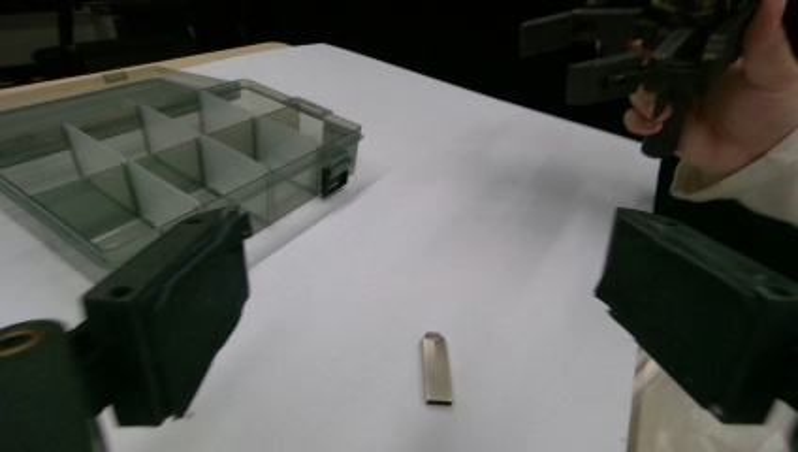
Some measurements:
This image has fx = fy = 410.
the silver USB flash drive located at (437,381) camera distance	0.20 m
